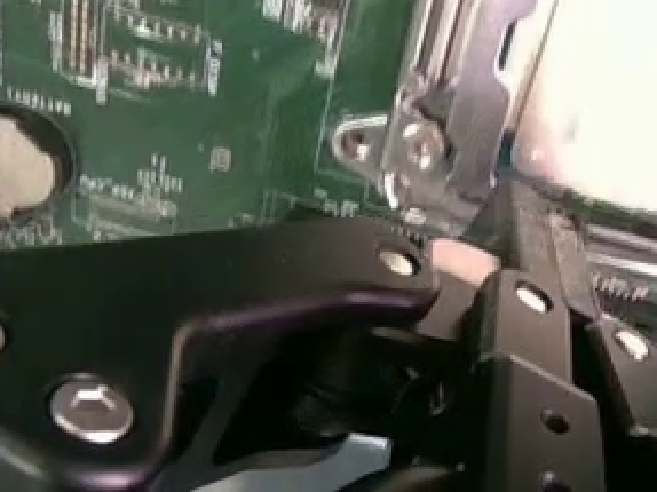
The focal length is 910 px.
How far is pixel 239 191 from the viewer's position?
189mm

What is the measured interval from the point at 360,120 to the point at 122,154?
0.051 meters

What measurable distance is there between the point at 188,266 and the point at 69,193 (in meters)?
0.113

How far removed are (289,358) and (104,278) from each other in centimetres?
2.6

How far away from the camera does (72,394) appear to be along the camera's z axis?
0.073 metres

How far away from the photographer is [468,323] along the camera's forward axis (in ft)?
0.368

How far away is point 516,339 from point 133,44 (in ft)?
0.350

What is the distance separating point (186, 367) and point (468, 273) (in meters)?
0.051

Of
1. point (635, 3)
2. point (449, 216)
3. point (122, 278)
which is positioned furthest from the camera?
point (449, 216)

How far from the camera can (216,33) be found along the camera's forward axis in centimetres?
17.4

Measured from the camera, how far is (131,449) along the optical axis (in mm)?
71

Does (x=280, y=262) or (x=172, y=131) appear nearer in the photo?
(x=280, y=262)

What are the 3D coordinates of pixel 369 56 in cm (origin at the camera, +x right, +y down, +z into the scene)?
(0.8, -3.5, 16.9)

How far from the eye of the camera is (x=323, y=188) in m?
0.184

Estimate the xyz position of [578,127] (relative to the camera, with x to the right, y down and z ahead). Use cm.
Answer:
(4.4, -2.1, 15.7)

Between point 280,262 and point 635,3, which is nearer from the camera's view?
point 280,262

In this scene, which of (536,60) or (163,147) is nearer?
(536,60)

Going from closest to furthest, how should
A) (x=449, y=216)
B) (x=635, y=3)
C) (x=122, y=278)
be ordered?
1. (x=122, y=278)
2. (x=635, y=3)
3. (x=449, y=216)

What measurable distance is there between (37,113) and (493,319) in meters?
0.119

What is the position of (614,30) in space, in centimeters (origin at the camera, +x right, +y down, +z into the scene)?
(4.8, -3.6, 14.8)

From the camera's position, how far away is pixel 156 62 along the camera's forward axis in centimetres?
18.0

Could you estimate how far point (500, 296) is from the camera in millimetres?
112

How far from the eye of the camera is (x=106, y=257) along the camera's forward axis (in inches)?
3.53
